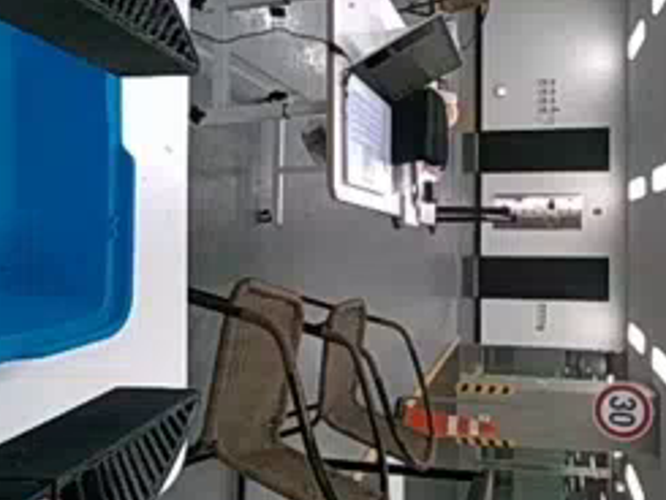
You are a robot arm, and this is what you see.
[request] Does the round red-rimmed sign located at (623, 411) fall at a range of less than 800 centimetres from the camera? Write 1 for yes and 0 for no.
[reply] 1
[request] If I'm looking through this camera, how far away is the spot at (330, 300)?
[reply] approx. 334 centimetres
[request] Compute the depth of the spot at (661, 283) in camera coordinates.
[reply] approx. 685 centimetres
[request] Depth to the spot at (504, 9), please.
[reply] approx. 824 centimetres
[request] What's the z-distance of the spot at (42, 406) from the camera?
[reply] approx. 45 centimetres
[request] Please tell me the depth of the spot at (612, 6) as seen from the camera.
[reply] approx. 780 centimetres
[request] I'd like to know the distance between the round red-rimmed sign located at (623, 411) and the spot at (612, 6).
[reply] approx. 606 centimetres
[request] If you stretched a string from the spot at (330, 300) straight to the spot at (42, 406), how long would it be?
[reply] approx. 290 centimetres
